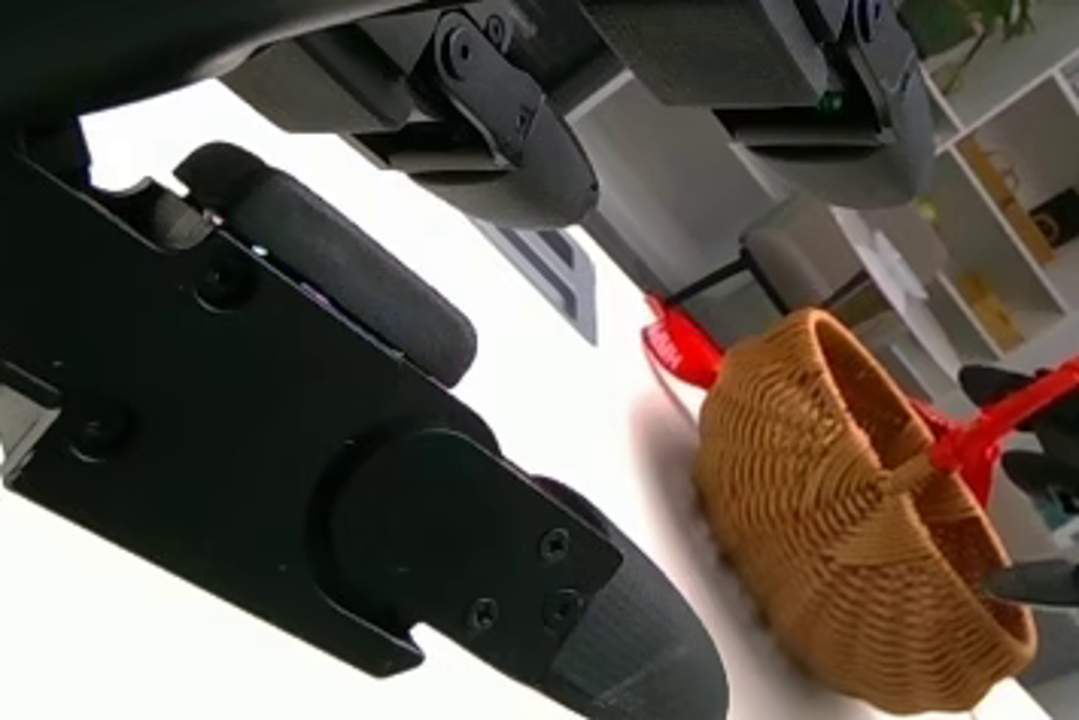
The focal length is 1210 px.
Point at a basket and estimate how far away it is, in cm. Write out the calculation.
Location: (861, 548)
Endpoints: (731, 350), (969, 706)
Apparent size = √((969 − 731)² + (706 − 350)²) = 428 px
Real size ≈ 18.0 cm
Depth = focal length × real size ÷ apparent size = 1210 × 18.0 ÷ 428 = 50.9 cm
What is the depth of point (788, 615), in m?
0.498
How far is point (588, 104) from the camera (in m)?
3.821
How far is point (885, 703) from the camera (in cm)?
48.6
